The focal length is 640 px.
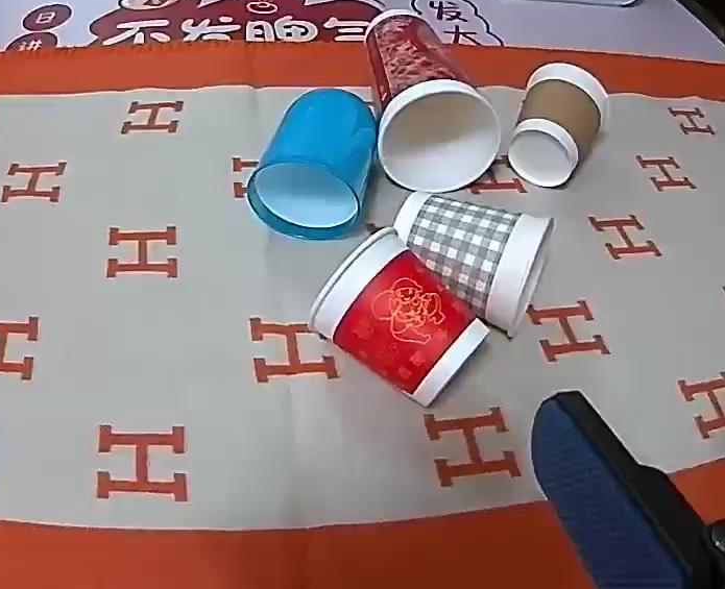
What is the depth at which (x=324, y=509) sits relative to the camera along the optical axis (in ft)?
1.059

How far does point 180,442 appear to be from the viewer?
334mm

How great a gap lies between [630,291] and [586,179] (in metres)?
0.120

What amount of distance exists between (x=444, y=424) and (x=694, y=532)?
0.931 feet

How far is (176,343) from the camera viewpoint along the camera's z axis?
0.375 m

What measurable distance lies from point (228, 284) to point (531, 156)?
0.845 ft

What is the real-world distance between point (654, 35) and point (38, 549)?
850mm

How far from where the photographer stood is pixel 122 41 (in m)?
0.591

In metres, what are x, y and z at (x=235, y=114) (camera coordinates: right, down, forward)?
(-0.107, -0.153, 0.523)

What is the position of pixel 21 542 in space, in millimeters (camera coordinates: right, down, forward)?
(-169, 135, 281)

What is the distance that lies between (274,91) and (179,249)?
0.204m

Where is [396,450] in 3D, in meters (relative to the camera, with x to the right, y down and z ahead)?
(0.021, 0.086, 0.349)

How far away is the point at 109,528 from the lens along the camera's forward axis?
29.7 centimetres

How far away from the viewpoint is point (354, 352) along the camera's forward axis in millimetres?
353

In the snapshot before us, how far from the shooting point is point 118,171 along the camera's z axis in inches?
18.22

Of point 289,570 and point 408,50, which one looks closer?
point 289,570

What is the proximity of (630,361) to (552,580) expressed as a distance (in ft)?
0.526

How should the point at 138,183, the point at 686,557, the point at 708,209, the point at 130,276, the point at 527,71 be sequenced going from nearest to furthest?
the point at 686,557
the point at 130,276
the point at 138,183
the point at 708,209
the point at 527,71

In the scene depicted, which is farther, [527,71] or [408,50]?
[527,71]

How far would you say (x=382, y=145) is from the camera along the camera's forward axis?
0.449m

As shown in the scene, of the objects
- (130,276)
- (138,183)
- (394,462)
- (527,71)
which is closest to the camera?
(394,462)

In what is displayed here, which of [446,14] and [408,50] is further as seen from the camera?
[446,14]

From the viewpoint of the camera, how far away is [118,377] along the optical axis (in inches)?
13.93
